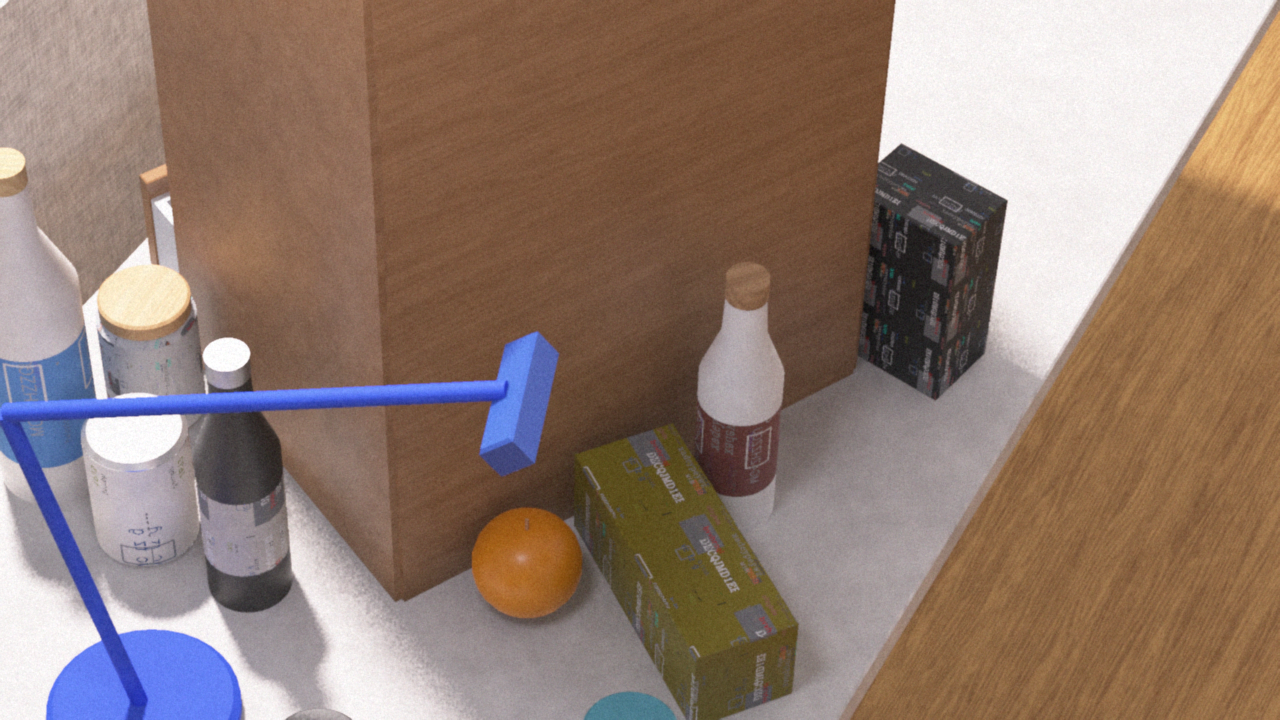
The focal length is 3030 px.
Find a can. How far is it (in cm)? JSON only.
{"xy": [141, 486], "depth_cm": 209.8}
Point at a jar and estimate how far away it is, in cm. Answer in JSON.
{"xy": [149, 334], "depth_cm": 217.0}
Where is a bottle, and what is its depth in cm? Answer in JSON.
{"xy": [741, 401], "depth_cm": 209.9}
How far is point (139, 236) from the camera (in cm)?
259.3
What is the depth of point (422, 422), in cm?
203.0
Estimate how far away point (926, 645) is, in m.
2.925
